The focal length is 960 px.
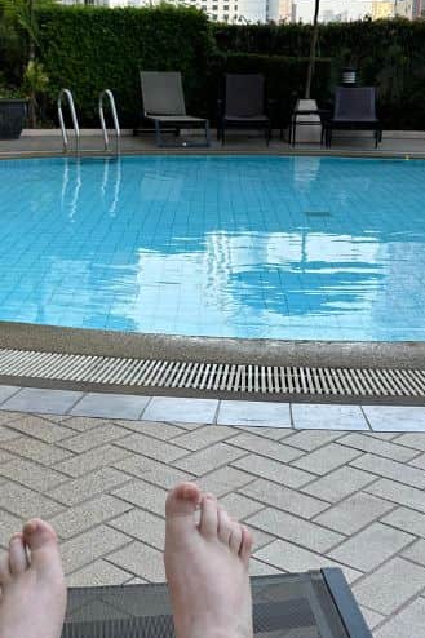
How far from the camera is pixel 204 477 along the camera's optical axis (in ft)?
8.46

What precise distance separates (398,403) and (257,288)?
2475mm

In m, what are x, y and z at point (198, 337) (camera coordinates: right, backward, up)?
(-0.06, -4.11, -0.08)

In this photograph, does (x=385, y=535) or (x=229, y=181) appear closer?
(x=385, y=535)

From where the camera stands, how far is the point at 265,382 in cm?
341

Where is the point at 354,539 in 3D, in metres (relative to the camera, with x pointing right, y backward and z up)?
(0.33, -2.28, -0.51)

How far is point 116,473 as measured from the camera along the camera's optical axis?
2.59 meters

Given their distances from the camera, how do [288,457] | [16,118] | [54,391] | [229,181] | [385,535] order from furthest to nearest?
[16,118] → [229,181] → [54,391] → [288,457] → [385,535]

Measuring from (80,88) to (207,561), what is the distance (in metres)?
12.5

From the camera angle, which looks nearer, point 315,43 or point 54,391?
point 54,391

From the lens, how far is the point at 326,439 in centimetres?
287

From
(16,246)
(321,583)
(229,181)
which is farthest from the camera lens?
(229,181)

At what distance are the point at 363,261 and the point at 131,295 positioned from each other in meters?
1.79

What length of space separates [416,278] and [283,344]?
225cm

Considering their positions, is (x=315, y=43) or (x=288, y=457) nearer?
(x=288, y=457)

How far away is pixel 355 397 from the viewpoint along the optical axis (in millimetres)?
3258

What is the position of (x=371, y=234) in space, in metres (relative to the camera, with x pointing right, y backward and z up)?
(1.22, -7.40, 0.65)

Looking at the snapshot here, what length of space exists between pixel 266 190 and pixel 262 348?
18.7 ft

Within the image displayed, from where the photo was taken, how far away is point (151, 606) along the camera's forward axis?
143 centimetres

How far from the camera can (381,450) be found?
9.21 ft

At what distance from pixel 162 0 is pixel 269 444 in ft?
39.4

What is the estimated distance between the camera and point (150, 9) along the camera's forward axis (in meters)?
13.2

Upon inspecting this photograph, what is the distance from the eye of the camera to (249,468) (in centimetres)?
265
